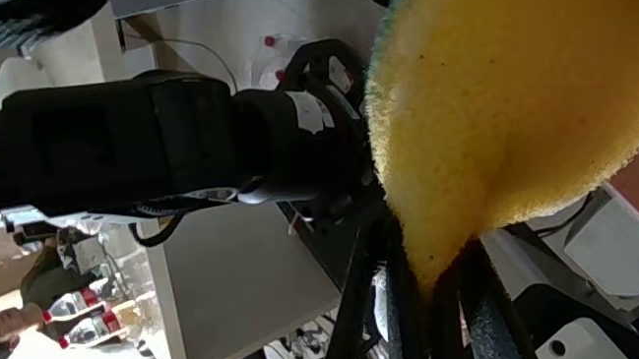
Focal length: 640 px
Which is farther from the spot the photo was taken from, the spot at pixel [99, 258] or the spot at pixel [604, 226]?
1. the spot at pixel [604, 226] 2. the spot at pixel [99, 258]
2. the spot at pixel [99, 258]

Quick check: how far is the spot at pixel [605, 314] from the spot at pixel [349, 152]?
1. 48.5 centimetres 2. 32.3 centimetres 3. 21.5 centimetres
3. 21.5 centimetres

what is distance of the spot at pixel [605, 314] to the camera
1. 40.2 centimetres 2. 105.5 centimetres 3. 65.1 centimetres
1. 40.2 centimetres

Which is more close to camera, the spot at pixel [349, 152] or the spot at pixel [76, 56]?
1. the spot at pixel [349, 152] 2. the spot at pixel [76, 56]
1. the spot at pixel [349, 152]

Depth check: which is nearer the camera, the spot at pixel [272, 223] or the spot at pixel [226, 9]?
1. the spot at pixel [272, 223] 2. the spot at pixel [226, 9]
1. the spot at pixel [272, 223]

